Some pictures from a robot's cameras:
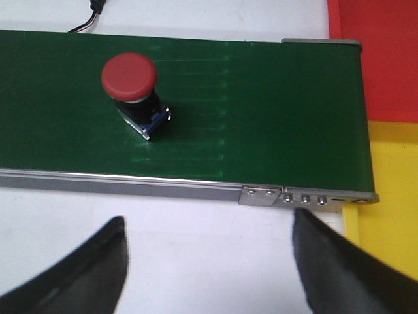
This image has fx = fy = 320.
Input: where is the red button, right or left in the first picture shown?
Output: Left.
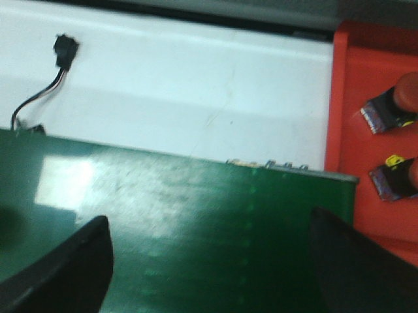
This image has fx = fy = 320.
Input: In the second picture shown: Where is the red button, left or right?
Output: Right.
